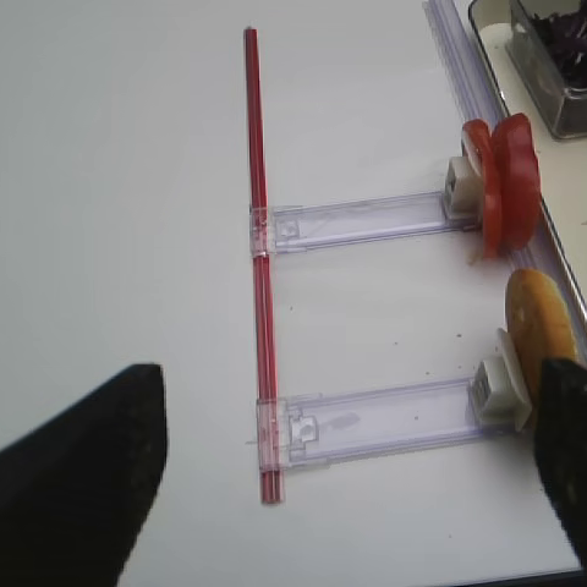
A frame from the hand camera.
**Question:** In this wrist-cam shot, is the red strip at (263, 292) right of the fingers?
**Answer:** no

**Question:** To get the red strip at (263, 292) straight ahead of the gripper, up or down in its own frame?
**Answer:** down

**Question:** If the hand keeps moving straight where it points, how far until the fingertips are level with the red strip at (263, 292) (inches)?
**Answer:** ~9.3 in

